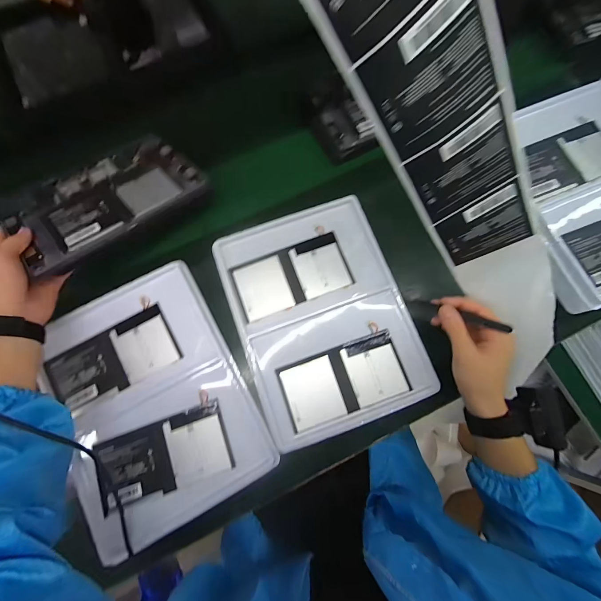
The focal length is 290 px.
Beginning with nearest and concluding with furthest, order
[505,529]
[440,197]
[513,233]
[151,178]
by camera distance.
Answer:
[440,197]
[513,233]
[505,529]
[151,178]

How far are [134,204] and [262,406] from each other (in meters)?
0.33

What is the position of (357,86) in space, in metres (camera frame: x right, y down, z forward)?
(0.038, -0.141, 0.189)

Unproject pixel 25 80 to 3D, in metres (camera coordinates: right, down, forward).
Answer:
(-0.494, -0.396, 0.516)

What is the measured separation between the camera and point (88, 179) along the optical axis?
0.43 meters

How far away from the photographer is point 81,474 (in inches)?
14.69

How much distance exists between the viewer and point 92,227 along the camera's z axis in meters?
0.39

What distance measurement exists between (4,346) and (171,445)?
8.69 inches

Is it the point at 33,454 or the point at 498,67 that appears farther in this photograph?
the point at 33,454

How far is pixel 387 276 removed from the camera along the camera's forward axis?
439mm

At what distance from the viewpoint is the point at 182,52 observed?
1.878ft

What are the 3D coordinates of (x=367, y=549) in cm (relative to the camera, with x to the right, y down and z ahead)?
(6.8, 25.4, 29.4)

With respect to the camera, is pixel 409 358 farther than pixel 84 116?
No

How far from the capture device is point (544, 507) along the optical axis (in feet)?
1.02

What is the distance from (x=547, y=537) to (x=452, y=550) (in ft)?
0.43

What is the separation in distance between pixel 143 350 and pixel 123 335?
0.04 meters

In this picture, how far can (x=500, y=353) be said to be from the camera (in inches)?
13.04

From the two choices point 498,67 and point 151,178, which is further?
point 151,178

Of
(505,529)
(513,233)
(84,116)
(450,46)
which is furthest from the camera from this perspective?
(84,116)

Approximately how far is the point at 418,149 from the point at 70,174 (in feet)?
1.61

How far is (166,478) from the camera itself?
14.78 inches

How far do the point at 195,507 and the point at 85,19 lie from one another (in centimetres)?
90.5

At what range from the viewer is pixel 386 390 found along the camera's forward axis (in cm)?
40.5
